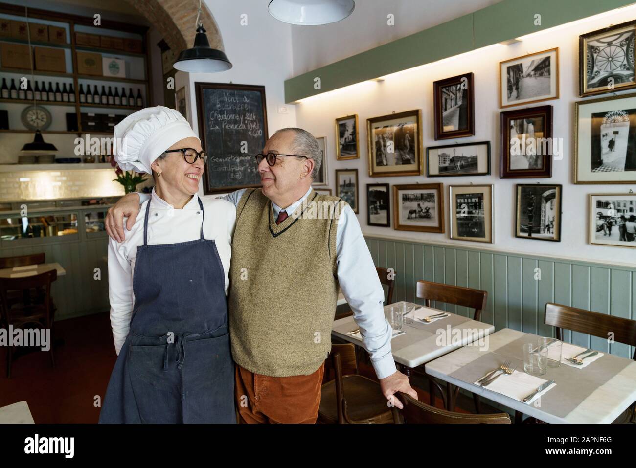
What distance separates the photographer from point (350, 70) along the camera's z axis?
439 centimetres

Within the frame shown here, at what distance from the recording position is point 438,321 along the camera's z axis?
301 cm

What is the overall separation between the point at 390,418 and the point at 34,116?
7.19m

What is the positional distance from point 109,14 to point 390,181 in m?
6.03

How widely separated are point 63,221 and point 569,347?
636 centimetres

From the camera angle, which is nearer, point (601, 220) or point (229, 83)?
point (601, 220)

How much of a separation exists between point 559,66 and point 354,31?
7.35 feet

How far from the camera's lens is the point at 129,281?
1674 mm

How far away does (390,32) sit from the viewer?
413 centimetres

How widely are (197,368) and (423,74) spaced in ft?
10.7

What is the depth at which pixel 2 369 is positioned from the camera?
15.3 ft

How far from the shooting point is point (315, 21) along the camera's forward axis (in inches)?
87.5

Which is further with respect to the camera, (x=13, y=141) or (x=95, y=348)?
(x=13, y=141)

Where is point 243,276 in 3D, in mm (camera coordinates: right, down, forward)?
(-274, 155, 1624)

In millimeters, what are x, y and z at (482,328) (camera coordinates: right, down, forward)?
(1045, 599, 2805)

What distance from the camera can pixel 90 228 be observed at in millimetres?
6488

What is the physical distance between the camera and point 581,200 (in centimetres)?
292

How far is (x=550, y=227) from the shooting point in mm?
3100

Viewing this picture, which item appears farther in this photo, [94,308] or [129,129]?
[94,308]

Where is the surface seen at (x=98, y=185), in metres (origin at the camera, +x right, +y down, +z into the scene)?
(-3.64, -0.80, 7.33)

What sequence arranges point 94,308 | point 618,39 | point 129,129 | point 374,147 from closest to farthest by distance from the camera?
point 129,129
point 618,39
point 374,147
point 94,308

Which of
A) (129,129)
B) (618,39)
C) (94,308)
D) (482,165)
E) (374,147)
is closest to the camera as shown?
(129,129)

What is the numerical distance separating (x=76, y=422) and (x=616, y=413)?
3.66 metres
